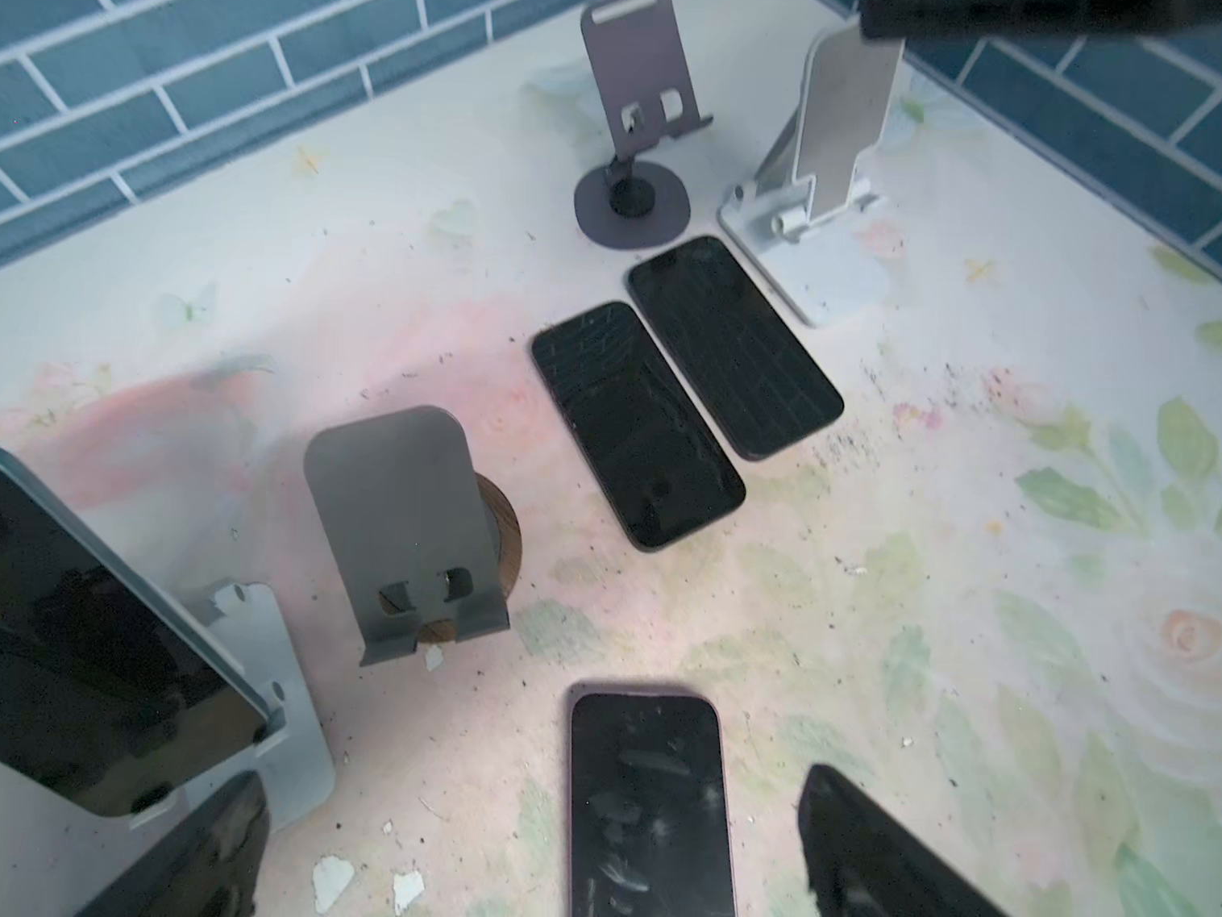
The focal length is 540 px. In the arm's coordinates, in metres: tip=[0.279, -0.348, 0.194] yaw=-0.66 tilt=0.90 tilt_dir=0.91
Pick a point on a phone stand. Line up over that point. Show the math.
Phone stand: pixel (788, 216)
Going straight down, the gripper lands at: (536, 751)
Offset right in the picture ≈ 0.156 m
Offset up in the picture ≈ 0.273 m
Picture right, in the arm's axes = (cos(yaw), sin(yaw)) = (cos(-0.66), sin(-0.66)) = (0.790, -0.613)
Picture up, in the arm's axes = (-sin(yaw), cos(yaw)) = (0.613, 0.790)
Move = offset right × picture right + offset up × picture up = 0.156 × (0.790, -0.613) + 0.273 × (0.613, 0.790) = (0.291, 0.120) m
Target = tip + move = (0.279, -0.348) + (0.291, 0.120) = (0.570, -0.228) m
Distance to move = √(0.291² + 0.120²) = 0.315 m
Lined up to begin with (within 0.02 m)? 0.315 ≥ 0.02, so no
